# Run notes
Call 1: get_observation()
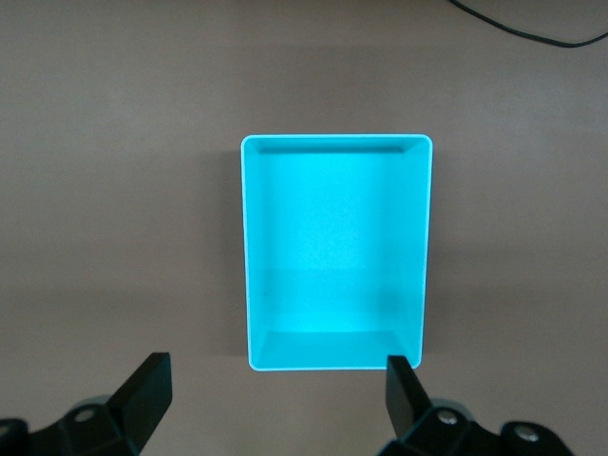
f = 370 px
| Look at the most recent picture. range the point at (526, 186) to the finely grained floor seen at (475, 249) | 12.3 cm |
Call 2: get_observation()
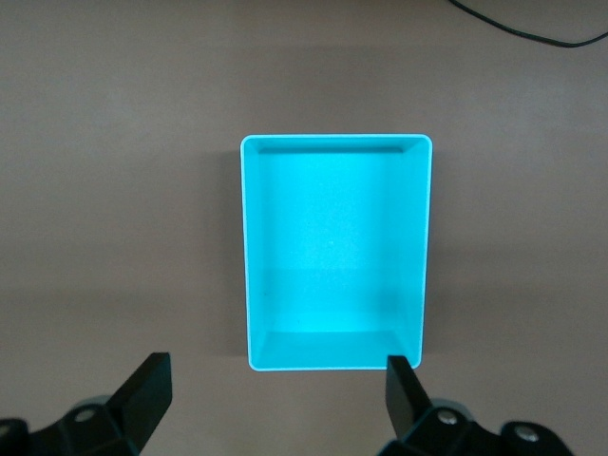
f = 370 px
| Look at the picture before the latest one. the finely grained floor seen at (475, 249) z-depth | 58.2 cm |
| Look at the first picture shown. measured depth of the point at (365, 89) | 54.1 cm |
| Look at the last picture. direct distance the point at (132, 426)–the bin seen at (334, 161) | 47.8 cm |
